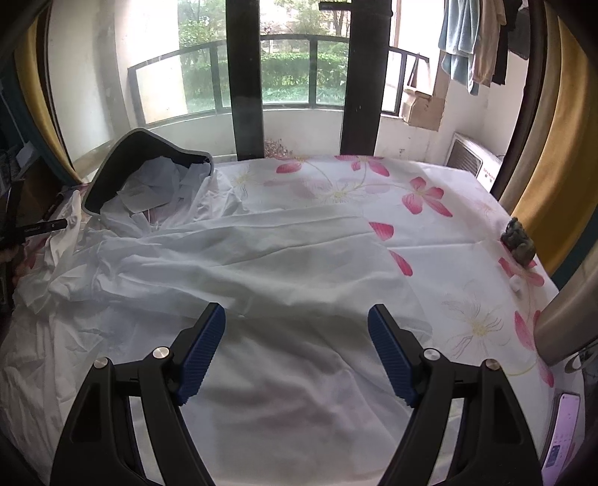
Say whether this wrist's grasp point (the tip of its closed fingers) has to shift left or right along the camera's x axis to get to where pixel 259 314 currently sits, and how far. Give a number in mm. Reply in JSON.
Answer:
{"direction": "left", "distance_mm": 31}

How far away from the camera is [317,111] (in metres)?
1.487

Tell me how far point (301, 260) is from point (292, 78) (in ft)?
5.795

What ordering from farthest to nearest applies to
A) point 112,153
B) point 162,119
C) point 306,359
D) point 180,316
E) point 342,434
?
1. point 162,119
2. point 112,153
3. point 180,316
4. point 306,359
5. point 342,434

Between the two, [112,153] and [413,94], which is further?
[413,94]

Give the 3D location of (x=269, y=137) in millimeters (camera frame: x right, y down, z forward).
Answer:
(-211, -848, 1609)

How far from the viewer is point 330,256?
8.43 inches

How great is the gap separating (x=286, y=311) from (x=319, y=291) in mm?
33

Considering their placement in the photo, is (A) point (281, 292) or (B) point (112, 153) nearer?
(A) point (281, 292)

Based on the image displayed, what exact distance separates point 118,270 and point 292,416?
227mm

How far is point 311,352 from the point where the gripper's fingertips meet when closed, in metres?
0.049

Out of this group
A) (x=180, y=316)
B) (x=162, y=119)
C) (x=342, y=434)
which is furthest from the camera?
(x=162, y=119)

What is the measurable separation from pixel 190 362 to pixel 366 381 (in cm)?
12.5

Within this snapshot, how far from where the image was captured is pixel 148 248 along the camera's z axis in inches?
8.77

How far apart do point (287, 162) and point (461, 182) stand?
332mm

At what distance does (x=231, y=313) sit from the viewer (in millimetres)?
174

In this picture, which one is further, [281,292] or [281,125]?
[281,125]

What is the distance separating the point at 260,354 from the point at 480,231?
320 millimetres

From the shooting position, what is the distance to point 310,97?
152.3 cm

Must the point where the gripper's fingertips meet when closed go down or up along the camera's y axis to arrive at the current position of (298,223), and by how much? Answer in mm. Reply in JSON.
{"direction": "up", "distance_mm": 63}

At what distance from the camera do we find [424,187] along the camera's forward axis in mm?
322

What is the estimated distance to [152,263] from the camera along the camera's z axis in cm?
20.5

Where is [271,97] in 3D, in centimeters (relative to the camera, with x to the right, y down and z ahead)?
(-20.4, -117.7, 151.0)

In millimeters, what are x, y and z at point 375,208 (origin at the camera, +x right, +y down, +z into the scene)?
(101, -52, 284)

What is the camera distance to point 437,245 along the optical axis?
23.8 cm

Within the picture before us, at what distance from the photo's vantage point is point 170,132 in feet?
4.837

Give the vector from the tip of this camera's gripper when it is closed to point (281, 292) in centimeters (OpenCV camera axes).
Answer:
(-1.3, -0.1, 5.2)
